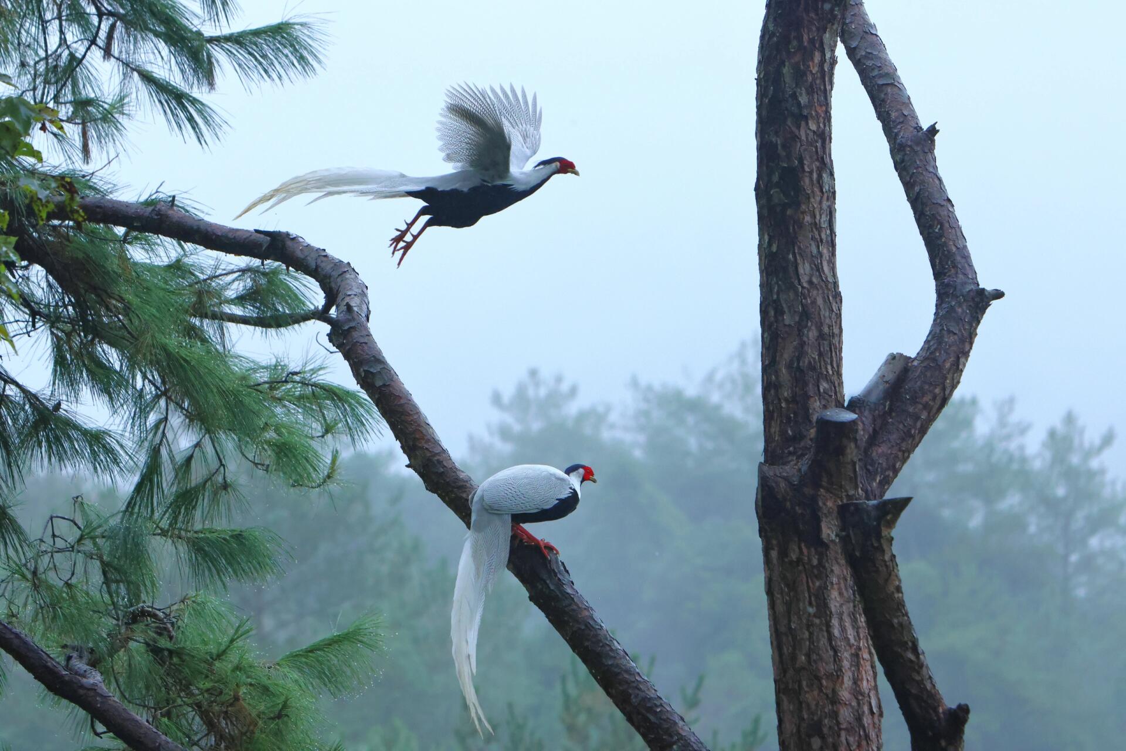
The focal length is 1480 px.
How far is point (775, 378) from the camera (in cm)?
350.8
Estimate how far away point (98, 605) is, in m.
4.161
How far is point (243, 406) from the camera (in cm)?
404.5
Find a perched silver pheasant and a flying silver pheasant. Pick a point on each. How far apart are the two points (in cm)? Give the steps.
Perched silver pheasant: pixel (492, 550), depth ~ 376.9 cm
Flying silver pheasant: pixel (464, 144), depth ~ 431.1 cm
Gap across the image ~ 111.8 cm
Depth gap = 431.1 - 376.9 = 54.2 cm
Distance = sqrt(gap across the image**2 + depth gap**2) = sqrt(111.8**2 + 54.2**2) = 124.2 cm
